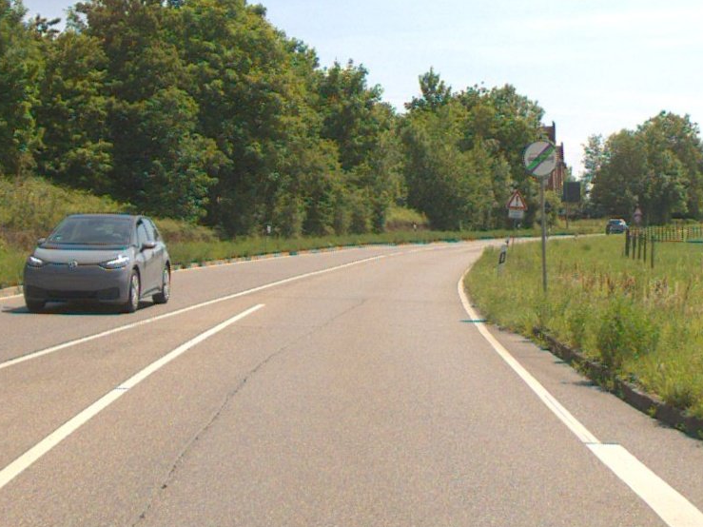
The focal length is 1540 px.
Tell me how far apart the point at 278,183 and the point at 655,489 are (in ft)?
227

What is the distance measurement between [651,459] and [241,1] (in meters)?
66.9

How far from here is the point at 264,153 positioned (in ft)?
241

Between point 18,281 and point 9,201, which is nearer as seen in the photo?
point 18,281

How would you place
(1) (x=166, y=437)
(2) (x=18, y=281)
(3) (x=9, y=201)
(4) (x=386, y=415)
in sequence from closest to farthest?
(1) (x=166, y=437) → (4) (x=386, y=415) → (2) (x=18, y=281) → (3) (x=9, y=201)

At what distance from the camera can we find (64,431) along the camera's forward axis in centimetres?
1103

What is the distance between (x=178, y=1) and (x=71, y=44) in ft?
38.7

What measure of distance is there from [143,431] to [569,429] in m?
3.17

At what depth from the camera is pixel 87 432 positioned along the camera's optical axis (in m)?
11.0

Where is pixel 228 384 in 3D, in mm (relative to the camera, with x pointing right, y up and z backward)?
(-1163, -1089, -14506)

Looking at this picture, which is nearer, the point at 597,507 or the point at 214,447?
the point at 597,507

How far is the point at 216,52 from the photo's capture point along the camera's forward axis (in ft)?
240

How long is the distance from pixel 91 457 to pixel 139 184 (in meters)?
61.8

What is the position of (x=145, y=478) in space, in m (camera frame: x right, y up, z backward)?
(-1.24, -1.23, -9.26)

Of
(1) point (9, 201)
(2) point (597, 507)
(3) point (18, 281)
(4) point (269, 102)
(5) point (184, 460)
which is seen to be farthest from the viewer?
(4) point (269, 102)

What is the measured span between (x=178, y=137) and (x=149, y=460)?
58.4m

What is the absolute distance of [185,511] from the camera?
26.9ft

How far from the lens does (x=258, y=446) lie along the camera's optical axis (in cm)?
1050

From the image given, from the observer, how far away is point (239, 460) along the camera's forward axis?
10.0 meters

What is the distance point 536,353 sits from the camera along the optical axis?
1861 cm

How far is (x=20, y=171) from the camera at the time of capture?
5973 cm

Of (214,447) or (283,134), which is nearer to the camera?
(214,447)

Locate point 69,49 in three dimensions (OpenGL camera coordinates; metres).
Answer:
(-11.88, 8.60, -64.43)
